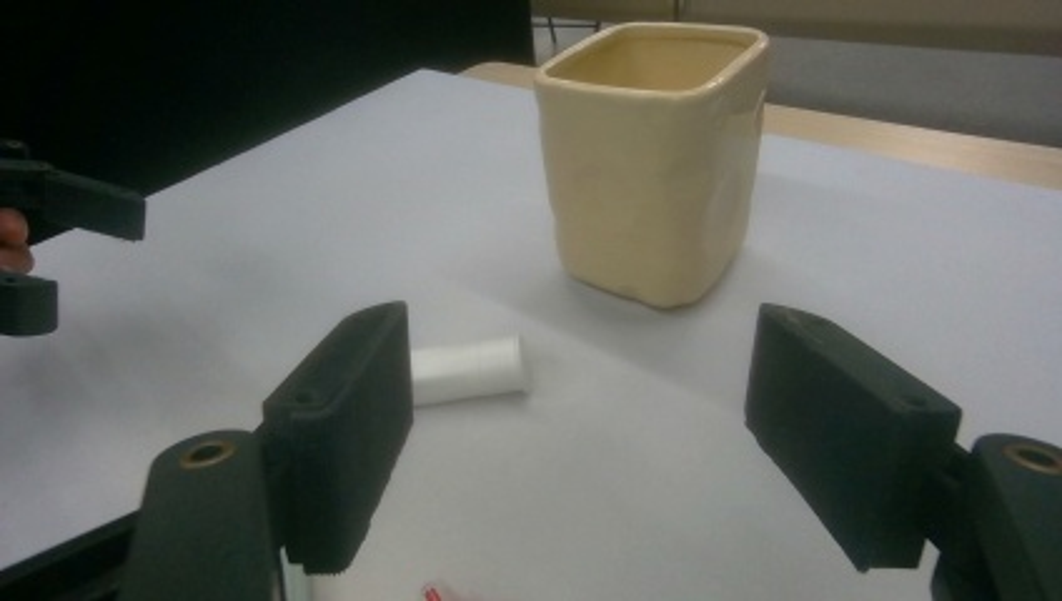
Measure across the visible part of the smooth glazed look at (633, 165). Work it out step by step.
Actual span ≈ 9.7 cm
Edge pixels: (544, 165), (755, 165)
Span in the image = 755 - 544 = 211 px
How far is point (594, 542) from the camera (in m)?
0.19
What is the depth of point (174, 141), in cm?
91.6
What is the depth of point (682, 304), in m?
0.27
